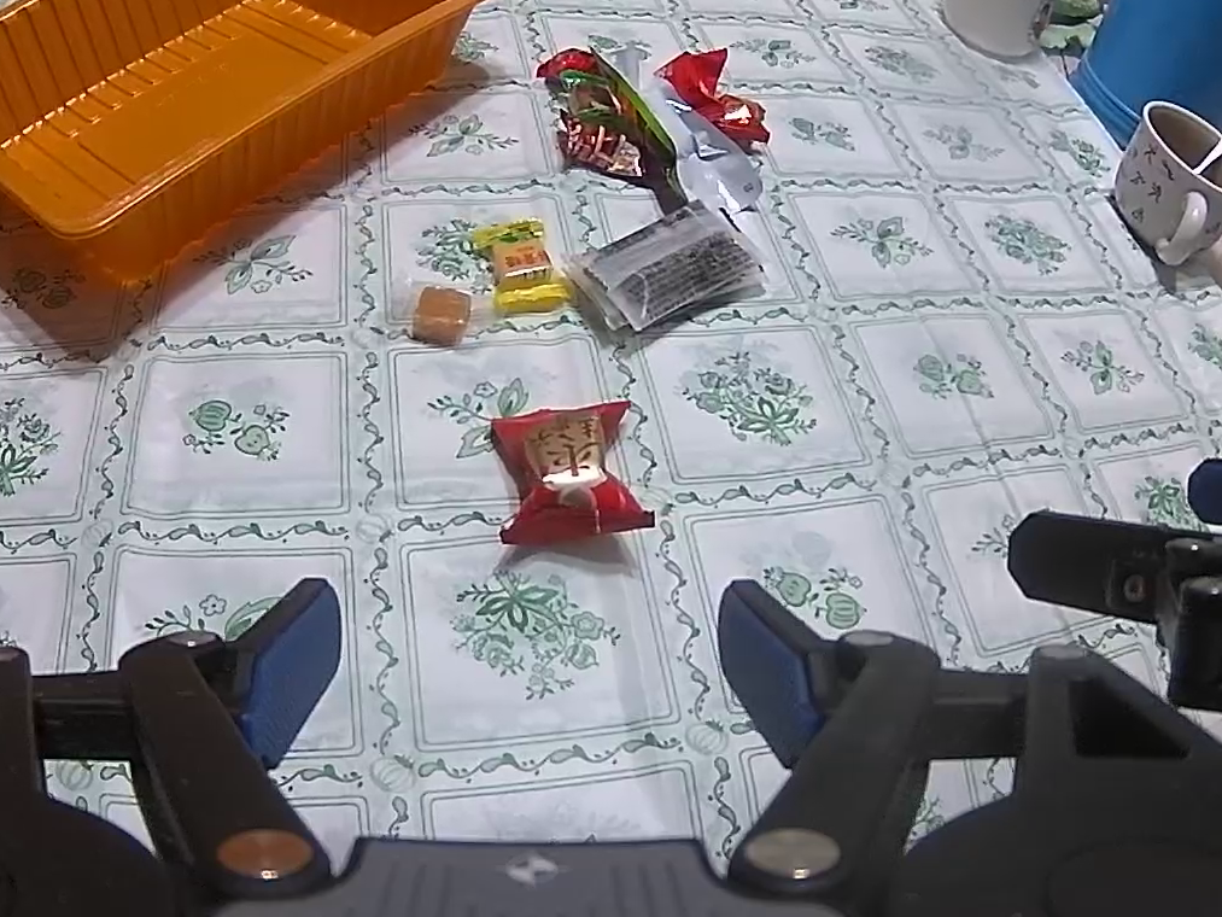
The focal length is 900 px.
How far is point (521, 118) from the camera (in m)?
0.46
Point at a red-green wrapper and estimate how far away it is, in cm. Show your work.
Pixel: (609, 116)
Endpoints: (569, 163), (648, 107)
Span in pixels = √((648 − 569)² + (163 − 107)²) = 97 px
Physical span ≈ 4.8 cm
Distance from the camera = focal length × physical span / span in pixels = 900 × 4.8 / 97 = 44.5 cm
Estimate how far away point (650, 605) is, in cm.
29.7
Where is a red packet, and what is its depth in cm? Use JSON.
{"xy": [573, 466], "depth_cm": 29.3}
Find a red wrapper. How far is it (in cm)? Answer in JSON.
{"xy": [712, 92], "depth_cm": 45.7}
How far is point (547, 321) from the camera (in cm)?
37.4
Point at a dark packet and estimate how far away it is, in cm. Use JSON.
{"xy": [670, 273], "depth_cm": 36.8}
